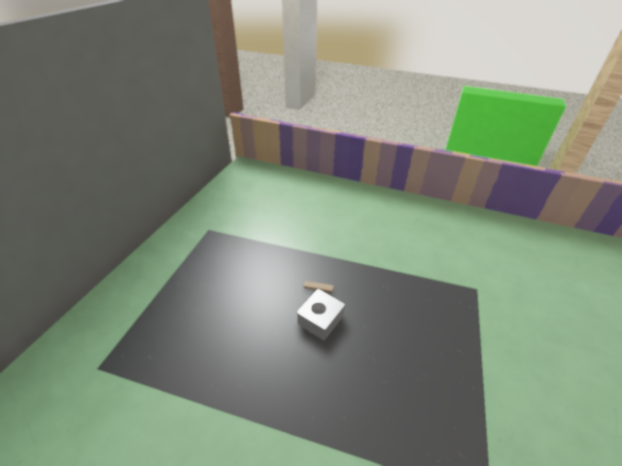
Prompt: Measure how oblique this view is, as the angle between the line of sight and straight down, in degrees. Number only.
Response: 49

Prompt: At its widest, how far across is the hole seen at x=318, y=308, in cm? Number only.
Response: 3.1

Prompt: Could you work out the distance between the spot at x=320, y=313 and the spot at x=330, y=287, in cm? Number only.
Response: 7.1

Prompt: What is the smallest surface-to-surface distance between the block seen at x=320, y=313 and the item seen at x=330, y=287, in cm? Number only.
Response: 2.7

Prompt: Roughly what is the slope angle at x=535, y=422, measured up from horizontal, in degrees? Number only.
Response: 0

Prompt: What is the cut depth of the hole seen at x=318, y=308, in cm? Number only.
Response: 2.6

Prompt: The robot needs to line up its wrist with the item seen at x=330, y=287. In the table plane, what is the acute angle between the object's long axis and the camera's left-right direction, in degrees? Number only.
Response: 12

